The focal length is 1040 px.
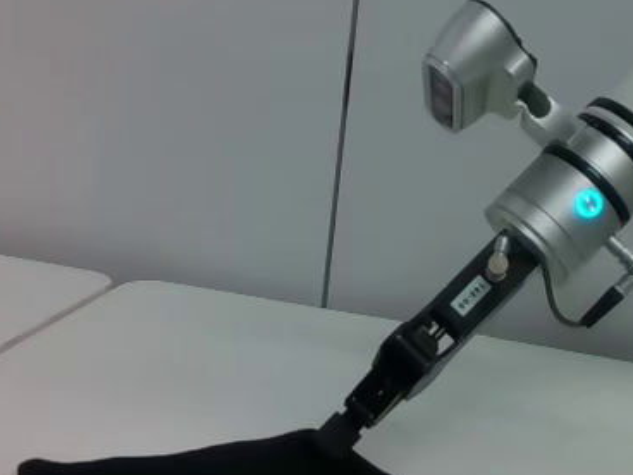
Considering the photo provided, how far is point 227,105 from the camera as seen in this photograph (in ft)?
2.77

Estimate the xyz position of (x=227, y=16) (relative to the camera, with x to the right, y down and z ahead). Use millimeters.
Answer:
(-69, -174, 829)

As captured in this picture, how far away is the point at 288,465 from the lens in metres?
0.54

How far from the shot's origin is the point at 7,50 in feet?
2.88

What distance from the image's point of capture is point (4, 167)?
0.90m

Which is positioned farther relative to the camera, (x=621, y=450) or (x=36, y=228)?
(x=36, y=228)

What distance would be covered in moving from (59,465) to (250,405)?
0.479ft

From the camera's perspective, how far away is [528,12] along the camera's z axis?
2.547 ft

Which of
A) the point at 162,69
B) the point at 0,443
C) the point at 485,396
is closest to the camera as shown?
the point at 0,443

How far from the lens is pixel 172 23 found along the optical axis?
841mm

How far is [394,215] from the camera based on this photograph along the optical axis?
32.87 inches

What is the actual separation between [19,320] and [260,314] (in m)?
0.18

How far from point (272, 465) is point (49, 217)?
444 millimetres

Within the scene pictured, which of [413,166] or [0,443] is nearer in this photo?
[0,443]

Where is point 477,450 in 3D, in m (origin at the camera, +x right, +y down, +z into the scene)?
(0.094, 0.125, 0.609)

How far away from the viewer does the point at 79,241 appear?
903 millimetres

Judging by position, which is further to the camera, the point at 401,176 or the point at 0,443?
the point at 401,176

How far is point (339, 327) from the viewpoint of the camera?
802mm

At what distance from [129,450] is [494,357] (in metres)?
0.31

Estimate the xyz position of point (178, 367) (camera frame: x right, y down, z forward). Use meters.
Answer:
(-0.091, 0.085, 0.692)

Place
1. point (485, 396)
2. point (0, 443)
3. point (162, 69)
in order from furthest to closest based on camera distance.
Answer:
point (162, 69)
point (485, 396)
point (0, 443)

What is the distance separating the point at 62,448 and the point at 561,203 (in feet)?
0.95

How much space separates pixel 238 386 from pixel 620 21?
15.10 inches
